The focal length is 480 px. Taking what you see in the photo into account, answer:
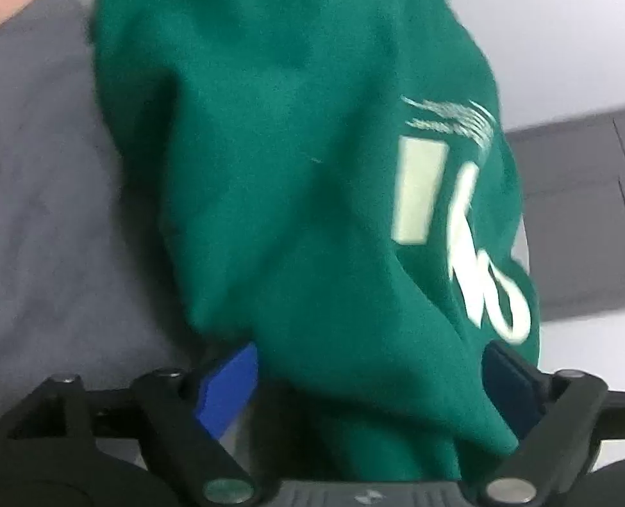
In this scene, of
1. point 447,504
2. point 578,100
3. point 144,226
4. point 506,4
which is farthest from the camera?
point 578,100

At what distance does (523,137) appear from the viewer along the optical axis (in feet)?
6.293

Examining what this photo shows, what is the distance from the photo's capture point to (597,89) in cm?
164.7

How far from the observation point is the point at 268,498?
6.2cm

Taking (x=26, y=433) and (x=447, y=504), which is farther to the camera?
(x=26, y=433)

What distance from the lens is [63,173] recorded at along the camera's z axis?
14.0 cm

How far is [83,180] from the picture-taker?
14.6cm

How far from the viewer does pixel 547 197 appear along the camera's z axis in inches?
65.96

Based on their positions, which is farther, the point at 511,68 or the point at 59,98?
the point at 511,68

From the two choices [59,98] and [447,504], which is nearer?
[447,504]

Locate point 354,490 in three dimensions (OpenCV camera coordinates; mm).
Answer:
(5, 34, 63)

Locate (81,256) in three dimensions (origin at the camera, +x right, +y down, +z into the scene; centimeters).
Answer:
(-7.5, 0.1, 14.2)

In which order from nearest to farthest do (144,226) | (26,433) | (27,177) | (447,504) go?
1. (447,504)
2. (26,433)
3. (27,177)
4. (144,226)

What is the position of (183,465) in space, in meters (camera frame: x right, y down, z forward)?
(-0.022, 0.034, 0.070)

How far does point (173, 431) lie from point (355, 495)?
37 mm

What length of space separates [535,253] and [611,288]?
1.039ft

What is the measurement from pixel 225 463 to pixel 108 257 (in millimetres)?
101

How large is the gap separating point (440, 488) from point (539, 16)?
186.5cm

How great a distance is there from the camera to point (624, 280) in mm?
1304

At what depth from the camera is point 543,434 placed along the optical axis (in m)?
0.073

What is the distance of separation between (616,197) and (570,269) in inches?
14.33

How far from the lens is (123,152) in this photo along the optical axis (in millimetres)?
157
